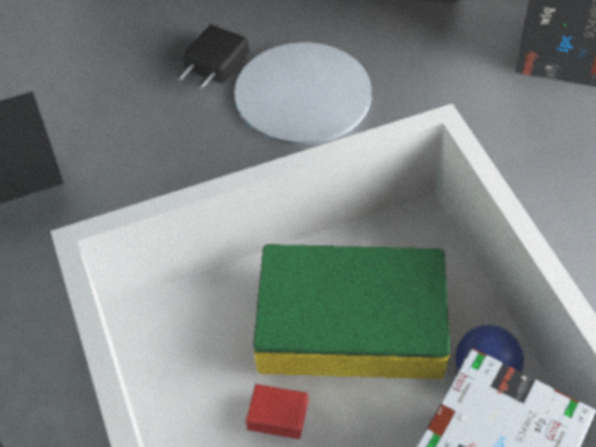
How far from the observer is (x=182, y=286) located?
62.2 centimetres

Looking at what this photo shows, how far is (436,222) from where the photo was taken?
2.119ft

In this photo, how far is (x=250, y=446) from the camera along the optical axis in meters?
0.56

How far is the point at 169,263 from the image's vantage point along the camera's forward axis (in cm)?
60.8

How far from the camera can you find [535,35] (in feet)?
2.28

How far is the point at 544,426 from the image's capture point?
18.67 inches

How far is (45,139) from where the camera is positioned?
0.64 m

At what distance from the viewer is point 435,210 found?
0.65m
